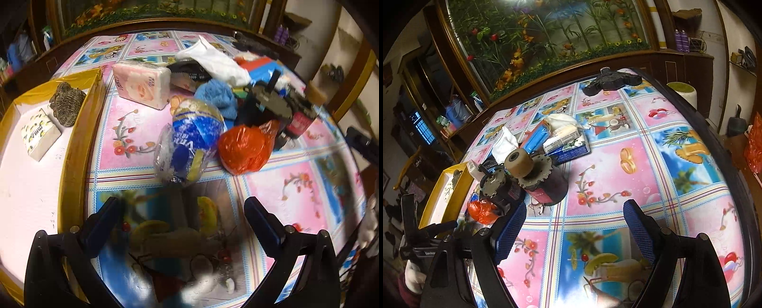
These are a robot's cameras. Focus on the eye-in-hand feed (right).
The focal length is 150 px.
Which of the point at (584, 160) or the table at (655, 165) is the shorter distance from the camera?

The table at (655, 165).

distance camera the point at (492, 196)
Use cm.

18.9 cm.

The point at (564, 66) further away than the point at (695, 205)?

Yep.

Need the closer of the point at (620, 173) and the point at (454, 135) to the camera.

The point at (620, 173).

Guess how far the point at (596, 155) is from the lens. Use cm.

24.5 cm.

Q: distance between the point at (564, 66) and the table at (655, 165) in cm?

126.3 cm.

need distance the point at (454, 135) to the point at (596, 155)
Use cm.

226.0 cm.

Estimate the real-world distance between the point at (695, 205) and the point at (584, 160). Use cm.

18.4 cm.

